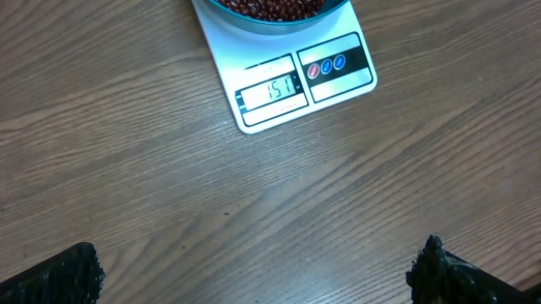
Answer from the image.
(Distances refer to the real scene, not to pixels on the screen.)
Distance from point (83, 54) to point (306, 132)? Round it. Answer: 24 cm
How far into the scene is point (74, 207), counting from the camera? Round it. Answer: 32 cm
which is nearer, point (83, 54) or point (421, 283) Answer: point (421, 283)
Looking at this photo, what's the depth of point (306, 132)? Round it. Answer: 35 cm
